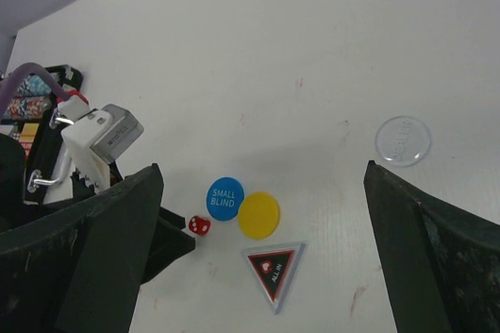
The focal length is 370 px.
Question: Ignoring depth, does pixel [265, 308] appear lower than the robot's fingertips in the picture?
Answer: yes

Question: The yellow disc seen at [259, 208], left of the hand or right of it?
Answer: left

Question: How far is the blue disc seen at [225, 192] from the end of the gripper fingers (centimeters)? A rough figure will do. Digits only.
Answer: 29

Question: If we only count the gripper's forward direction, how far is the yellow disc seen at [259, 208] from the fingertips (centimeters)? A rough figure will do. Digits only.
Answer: 11

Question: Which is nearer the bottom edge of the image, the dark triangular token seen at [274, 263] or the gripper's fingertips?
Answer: the dark triangular token seen at [274, 263]

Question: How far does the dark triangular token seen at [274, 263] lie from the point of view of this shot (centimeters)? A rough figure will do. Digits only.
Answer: 37

